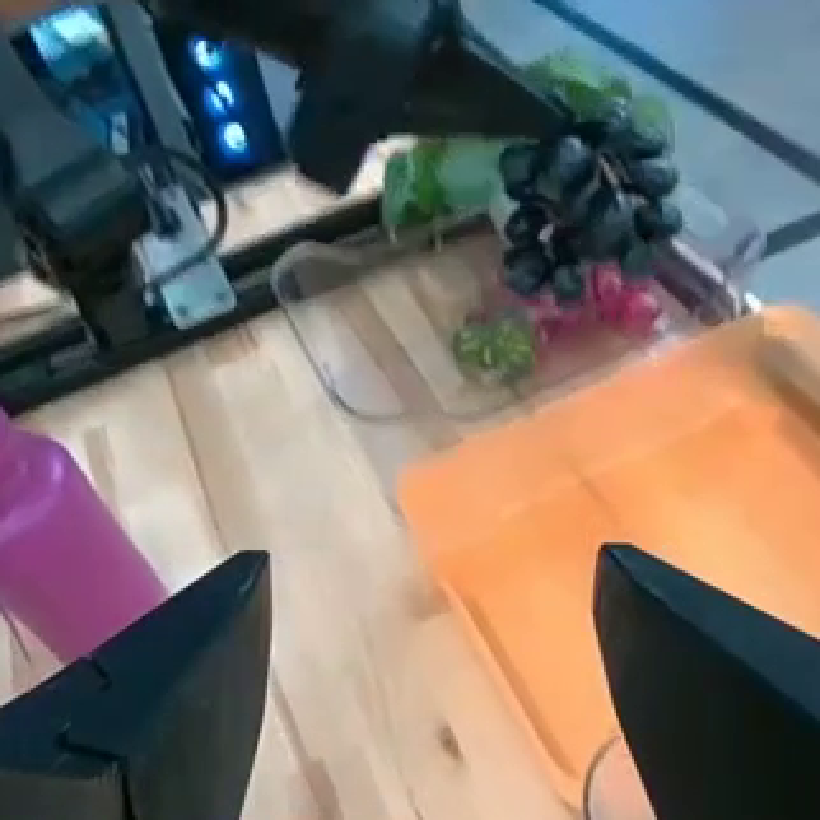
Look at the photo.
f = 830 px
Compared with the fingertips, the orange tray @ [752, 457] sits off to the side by twenty-one centimetres right.
